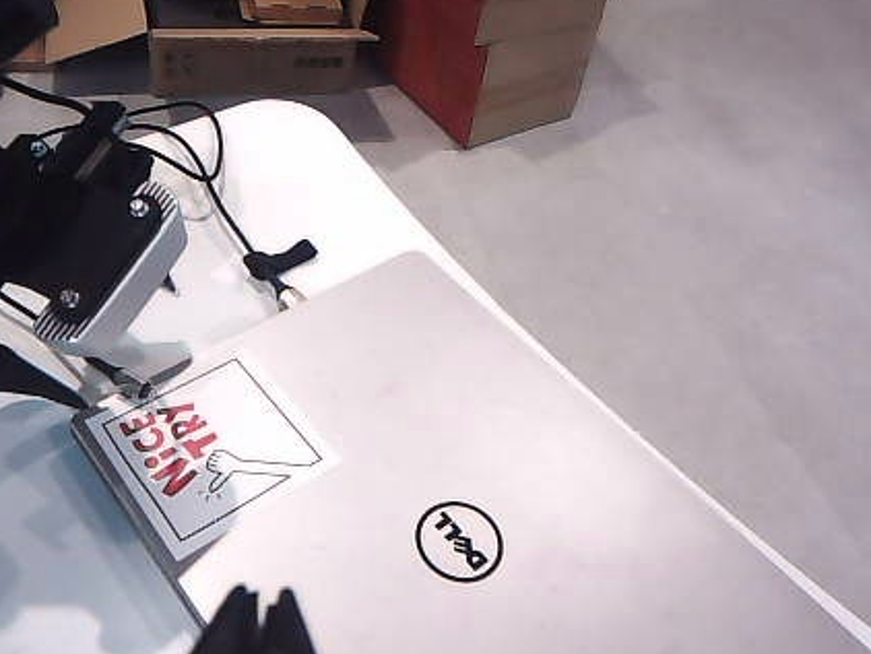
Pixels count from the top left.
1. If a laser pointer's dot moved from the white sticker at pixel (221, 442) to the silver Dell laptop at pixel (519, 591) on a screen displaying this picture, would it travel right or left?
right
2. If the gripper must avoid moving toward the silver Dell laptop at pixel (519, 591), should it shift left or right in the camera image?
left
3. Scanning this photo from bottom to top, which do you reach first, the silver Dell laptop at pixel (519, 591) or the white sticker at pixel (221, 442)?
the silver Dell laptop
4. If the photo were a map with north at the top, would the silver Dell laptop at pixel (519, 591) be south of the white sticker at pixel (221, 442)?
yes
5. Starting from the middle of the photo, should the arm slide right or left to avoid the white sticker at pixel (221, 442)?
right
